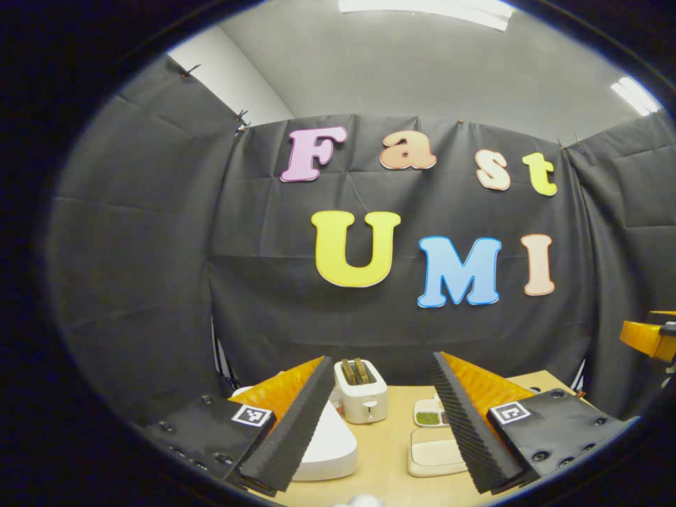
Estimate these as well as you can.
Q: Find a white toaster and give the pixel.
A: [360, 393]
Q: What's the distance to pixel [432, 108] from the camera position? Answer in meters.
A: The distance between the lens and pixel [432, 108] is 1.899 m.
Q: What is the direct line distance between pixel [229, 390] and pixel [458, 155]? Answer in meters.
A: Pixel [458, 155] lies at a distance from pixel [229, 390] of about 1.824 m.
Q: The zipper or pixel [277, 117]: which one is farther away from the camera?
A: I don't see any zipper in this image.
